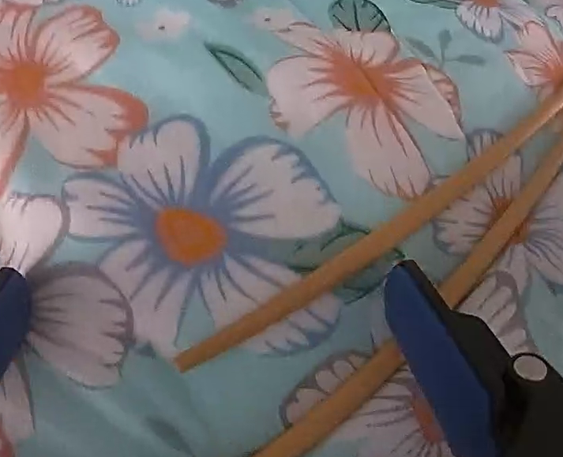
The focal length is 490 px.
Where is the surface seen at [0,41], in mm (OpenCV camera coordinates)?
(-90, -59, 129)

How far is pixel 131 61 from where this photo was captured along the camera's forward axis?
137mm

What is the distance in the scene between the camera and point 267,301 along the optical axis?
114 millimetres

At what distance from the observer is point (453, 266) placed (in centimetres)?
12.8

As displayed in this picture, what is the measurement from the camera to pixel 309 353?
4.35 inches

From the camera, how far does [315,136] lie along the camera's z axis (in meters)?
0.140

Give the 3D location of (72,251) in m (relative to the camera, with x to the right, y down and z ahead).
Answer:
(-0.050, 0.007, 0.109)

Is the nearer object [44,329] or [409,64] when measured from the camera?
[44,329]

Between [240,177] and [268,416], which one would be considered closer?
[268,416]

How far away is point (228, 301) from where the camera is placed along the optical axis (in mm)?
113

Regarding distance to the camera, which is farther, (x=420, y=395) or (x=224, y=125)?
(x=224, y=125)

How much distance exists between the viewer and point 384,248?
126 millimetres

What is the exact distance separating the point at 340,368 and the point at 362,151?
0.208 ft

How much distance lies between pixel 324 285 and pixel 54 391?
0.221 feet

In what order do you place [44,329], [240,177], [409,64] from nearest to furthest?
[44,329], [240,177], [409,64]

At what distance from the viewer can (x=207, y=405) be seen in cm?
10.1

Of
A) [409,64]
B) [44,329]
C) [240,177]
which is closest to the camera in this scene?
[44,329]

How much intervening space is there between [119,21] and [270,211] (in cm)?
8.3

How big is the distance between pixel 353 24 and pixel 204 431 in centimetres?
14.3

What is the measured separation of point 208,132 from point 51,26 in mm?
67

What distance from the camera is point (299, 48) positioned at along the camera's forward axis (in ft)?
0.492

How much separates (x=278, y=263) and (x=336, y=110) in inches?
2.10

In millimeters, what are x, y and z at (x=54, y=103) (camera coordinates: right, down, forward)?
(-65, -35, 126)
